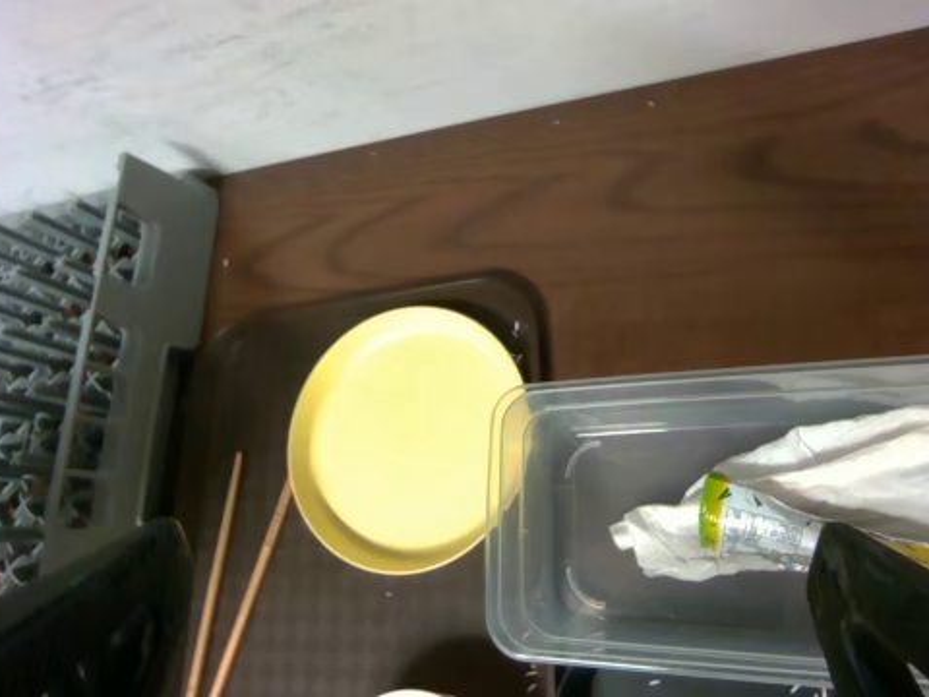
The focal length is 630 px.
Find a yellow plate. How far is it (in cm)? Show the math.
Position in the image: (409, 384)
Edge pixels: (365, 567), (429, 308)
Apparent span = sqrt((429 - 365)**2 + (567 - 308)**2) = 267 px
True span ~ 18.6 cm
Distance from the camera = focal length * true span / apparent span = 630 * 18.6 / 267 = 43.9 cm
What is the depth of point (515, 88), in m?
0.489
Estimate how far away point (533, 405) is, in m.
0.339
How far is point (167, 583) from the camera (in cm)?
8.9
